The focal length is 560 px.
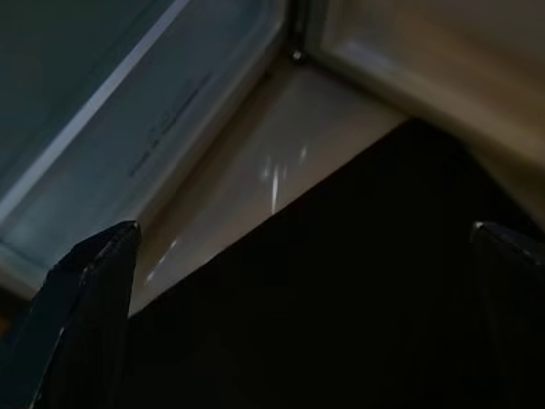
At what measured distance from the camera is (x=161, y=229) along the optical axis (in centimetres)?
72.3

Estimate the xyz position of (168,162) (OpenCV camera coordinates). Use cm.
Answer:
(-12.4, -5.0, 65.9)

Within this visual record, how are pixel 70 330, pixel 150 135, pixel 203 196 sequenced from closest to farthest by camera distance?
pixel 70 330, pixel 150 135, pixel 203 196

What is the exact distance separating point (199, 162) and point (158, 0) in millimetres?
293

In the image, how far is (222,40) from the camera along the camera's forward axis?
619 mm

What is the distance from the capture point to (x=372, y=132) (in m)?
0.788

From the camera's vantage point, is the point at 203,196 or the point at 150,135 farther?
the point at 203,196

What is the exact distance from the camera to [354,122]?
792mm

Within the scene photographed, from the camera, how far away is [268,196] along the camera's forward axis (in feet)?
2.450

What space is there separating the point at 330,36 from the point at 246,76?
5.08 inches

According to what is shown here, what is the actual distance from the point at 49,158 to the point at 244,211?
13.44 inches

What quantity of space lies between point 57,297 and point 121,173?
512 mm

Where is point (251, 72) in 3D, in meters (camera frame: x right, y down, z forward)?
(-0.027, -0.175, 0.723)

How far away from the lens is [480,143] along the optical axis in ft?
2.510

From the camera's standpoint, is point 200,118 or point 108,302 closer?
point 108,302

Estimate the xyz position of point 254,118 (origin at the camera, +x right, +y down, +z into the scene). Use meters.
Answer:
(-0.025, -0.123, 0.787)

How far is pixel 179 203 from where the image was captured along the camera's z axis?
73.6 centimetres

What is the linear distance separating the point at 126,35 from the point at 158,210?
269mm

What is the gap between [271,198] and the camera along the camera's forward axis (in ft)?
2.445

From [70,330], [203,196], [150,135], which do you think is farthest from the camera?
[203,196]

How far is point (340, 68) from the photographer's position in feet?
2.560

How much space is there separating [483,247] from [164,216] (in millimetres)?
649
